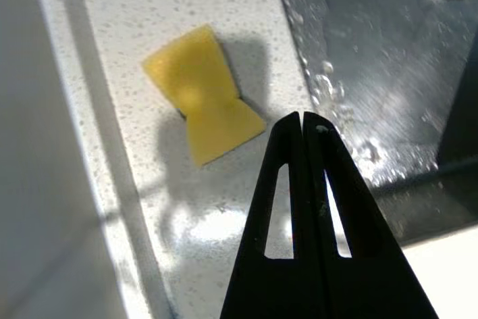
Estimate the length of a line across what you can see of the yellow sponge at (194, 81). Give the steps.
Physical span ~ 9.5 cm
Opposite edges: (172, 41), (233, 148)
Span in the image = sqrt((233 - 172)**2 + (148 - 41)**2) = 123 px
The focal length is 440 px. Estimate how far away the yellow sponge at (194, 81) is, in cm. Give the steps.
Distance = focal length * physical span / span in the image = 440 * 9.5 / 123 = 34.0 cm
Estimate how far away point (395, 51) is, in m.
0.58
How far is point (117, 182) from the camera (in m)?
0.32
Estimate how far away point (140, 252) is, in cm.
32.6
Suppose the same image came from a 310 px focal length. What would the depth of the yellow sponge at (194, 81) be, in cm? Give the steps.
Distance = focal length * physical span / span in the image = 310 * 9.5 / 123 = 23.9 cm
